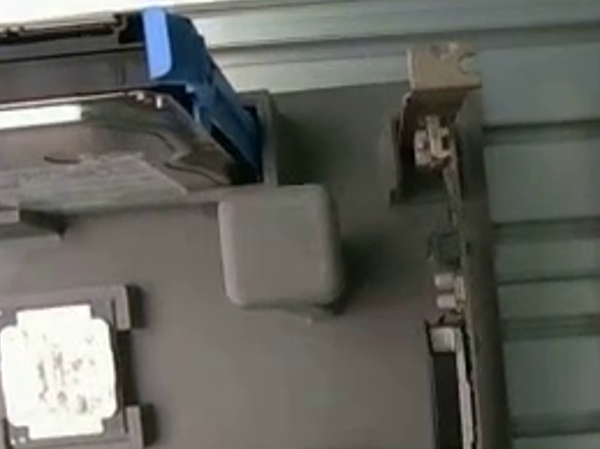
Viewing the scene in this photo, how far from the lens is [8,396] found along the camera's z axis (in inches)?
14.13

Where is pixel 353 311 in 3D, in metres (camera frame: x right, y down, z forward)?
(0.021, 0.034, 0.361)

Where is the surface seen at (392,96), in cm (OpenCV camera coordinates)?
(3.8, -5.0, 37.0)

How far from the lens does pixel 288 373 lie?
36.1 cm

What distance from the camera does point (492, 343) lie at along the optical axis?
0.357 m

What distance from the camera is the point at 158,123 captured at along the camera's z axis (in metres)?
0.247

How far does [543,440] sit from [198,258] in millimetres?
156

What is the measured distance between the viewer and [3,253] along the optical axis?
1.241ft

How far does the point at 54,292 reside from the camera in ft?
1.192

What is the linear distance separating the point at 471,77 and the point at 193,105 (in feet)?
0.242

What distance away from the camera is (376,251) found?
0.362 meters

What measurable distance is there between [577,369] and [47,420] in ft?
0.686

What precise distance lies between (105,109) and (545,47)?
0.672 feet

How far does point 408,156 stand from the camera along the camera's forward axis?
0.331m

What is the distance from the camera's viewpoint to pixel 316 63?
1.254 feet

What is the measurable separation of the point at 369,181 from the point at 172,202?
76 mm

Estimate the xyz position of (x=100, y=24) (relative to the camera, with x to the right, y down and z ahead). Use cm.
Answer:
(-4.6, -4.7, 23.0)

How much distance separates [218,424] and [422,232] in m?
0.111
